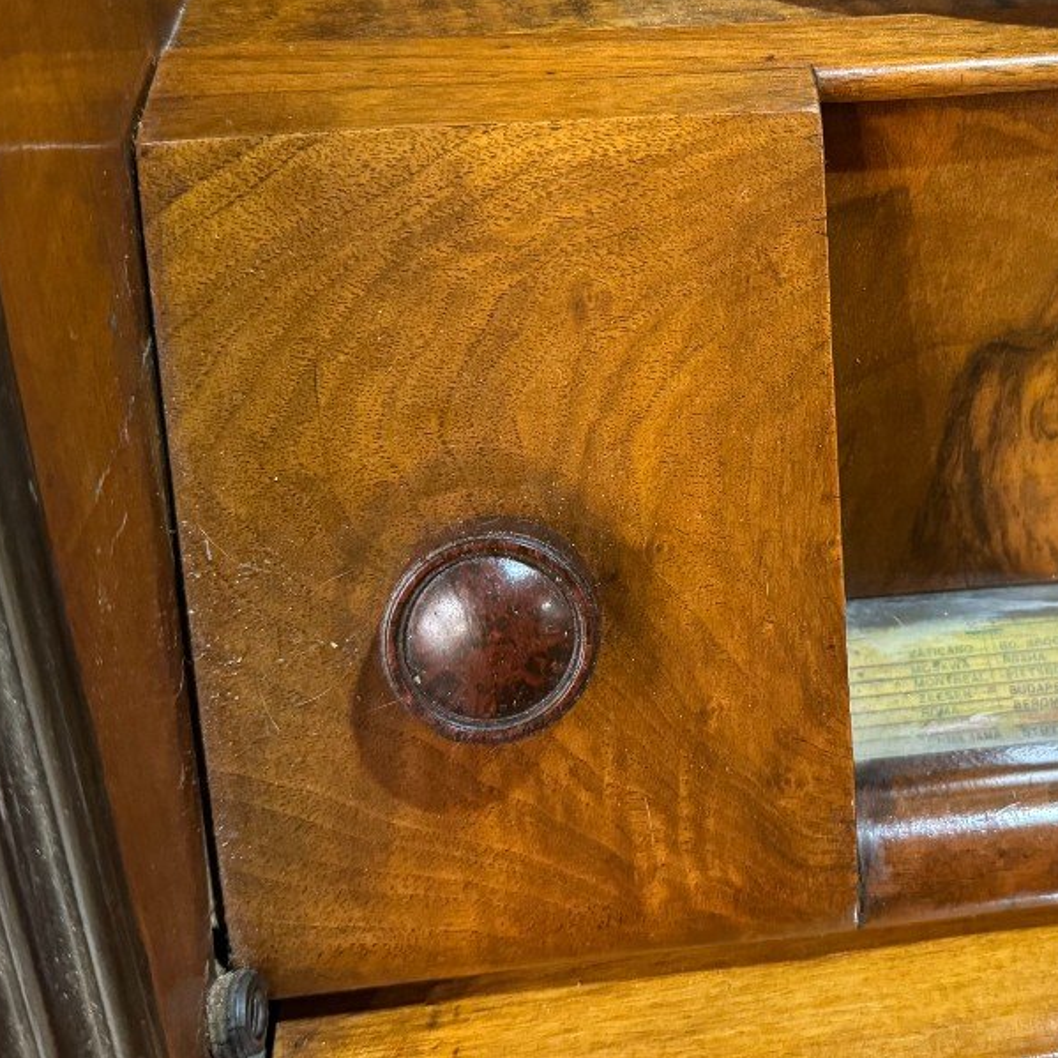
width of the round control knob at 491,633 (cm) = 4
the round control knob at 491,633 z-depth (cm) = 54
